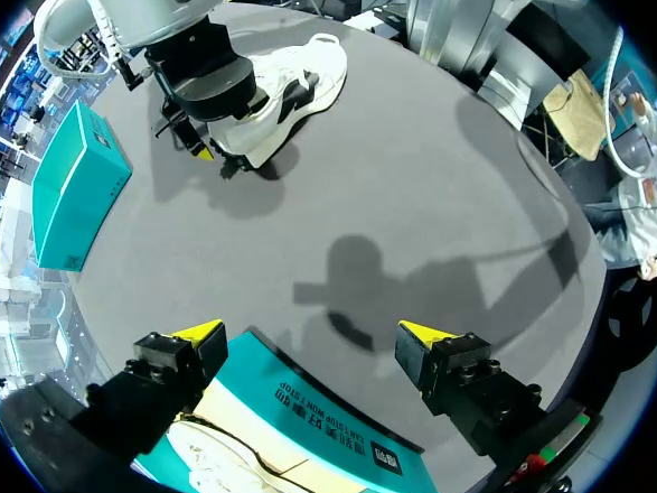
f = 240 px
From this vantage point, how far off is pixel [382, 156]?
About 33.6 centimeters.

What is the true 3D distance from pixel [382, 156] to pixel [230, 65]?
About 25.1 centimeters.

Please tell me the depth of pixel [458, 189] as seen from the camera.
About 32.5 centimeters.

Which is closer to where the photo was taken from, pixel [230, 65] or pixel [130, 170]?
Pixel [230, 65].

How much distance separates the camera from pixel [290, 122]?
About 32.3 centimeters.

how far between pixel [130, 170] and pixel [322, 135]
About 40.7 centimeters.

Need depth of pixel [514, 187] from the camera.
About 32.1 centimeters.

